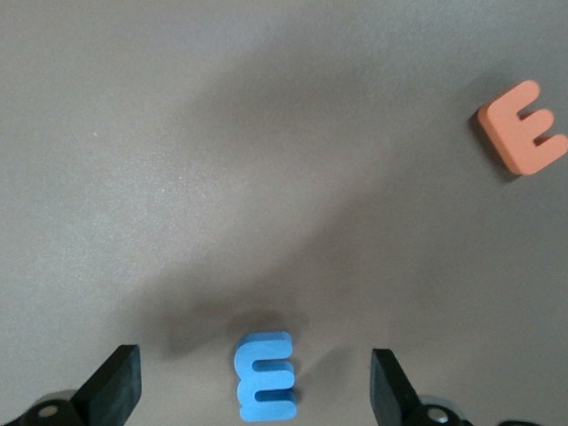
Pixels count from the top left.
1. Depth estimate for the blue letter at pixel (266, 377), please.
16.0 cm
